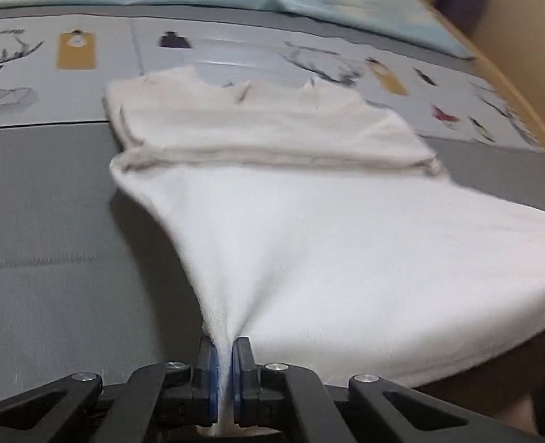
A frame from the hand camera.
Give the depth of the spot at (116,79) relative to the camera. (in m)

0.547 metres

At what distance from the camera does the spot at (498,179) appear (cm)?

76.2 centimetres

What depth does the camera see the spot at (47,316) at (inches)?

12.5 inches

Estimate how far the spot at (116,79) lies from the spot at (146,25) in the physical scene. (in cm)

19.7 centimetres

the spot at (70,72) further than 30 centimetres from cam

yep

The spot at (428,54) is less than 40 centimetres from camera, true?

nope

